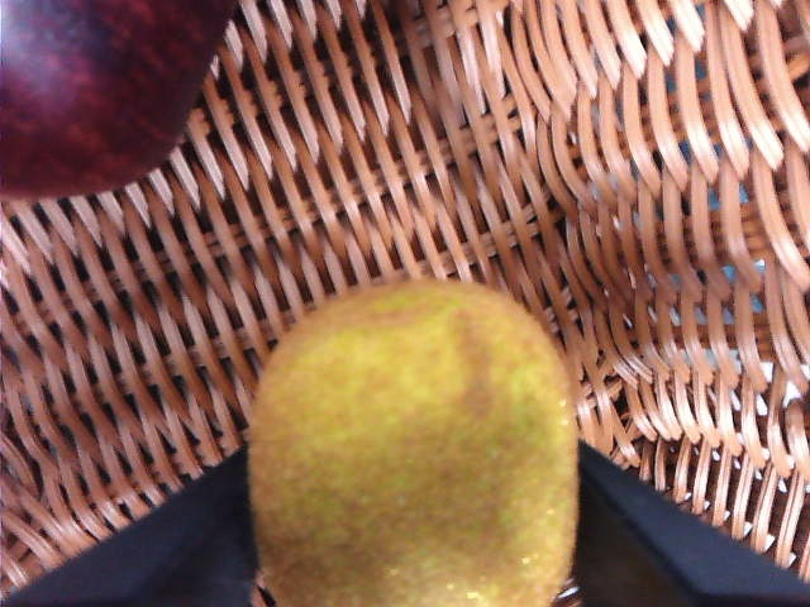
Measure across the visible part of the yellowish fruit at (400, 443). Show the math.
Actual span ≈ 5.0 cm
Opposite edges: (249, 443), (577, 443)
Span in the image = 577 − 249 = 328 px
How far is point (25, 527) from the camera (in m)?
0.123
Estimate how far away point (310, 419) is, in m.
0.080
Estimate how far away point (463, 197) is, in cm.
12.6
